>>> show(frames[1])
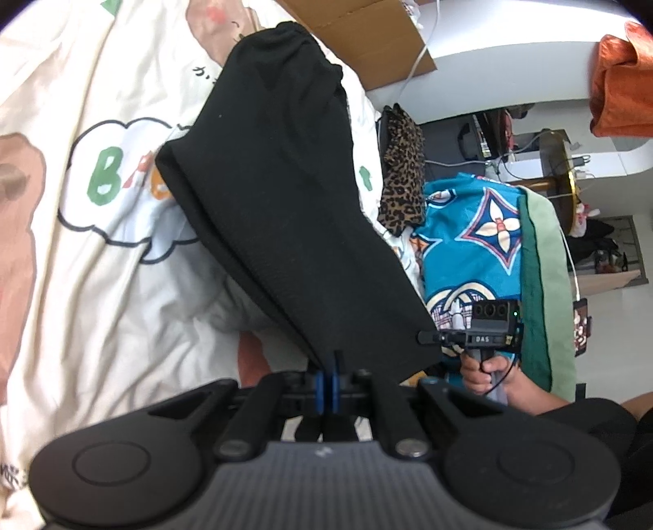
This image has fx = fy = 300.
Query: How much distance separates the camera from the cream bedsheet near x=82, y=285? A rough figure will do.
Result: approx. 0.15m
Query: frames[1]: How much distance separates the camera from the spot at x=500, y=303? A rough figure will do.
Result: approx. 0.43m
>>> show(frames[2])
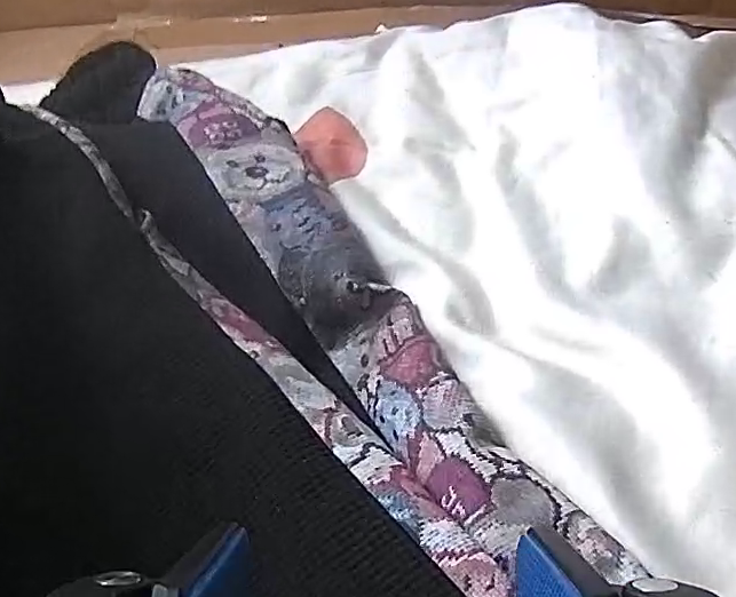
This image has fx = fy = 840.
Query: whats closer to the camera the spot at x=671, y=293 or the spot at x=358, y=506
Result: the spot at x=358, y=506
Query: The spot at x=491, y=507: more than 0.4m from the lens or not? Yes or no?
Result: no
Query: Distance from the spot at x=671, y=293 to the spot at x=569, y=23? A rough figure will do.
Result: approx. 0.13m
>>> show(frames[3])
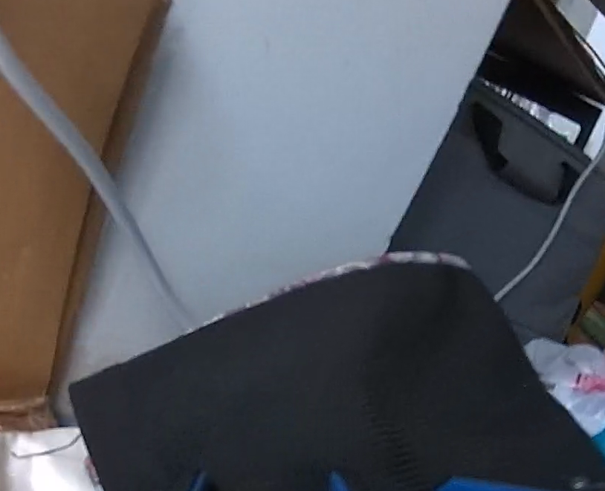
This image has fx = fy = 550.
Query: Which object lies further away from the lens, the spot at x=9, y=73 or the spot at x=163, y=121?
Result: the spot at x=163, y=121
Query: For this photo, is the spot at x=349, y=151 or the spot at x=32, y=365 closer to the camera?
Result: the spot at x=32, y=365
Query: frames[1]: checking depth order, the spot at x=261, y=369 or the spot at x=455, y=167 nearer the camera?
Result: the spot at x=261, y=369
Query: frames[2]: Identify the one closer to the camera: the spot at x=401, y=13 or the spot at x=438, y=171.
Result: the spot at x=438, y=171
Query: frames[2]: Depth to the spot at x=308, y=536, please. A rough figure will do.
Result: approx. 0.20m
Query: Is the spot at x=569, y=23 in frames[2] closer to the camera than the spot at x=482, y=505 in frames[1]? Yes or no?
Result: no
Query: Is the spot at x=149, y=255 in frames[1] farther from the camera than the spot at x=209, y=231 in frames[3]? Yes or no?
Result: no
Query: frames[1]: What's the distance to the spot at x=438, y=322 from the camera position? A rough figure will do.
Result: approx. 0.76m
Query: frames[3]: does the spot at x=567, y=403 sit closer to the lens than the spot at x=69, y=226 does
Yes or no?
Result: no
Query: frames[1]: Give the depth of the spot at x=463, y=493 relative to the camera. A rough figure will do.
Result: approx. 0.04m
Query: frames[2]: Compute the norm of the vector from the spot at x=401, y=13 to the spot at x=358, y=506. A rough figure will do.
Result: approx. 0.31m
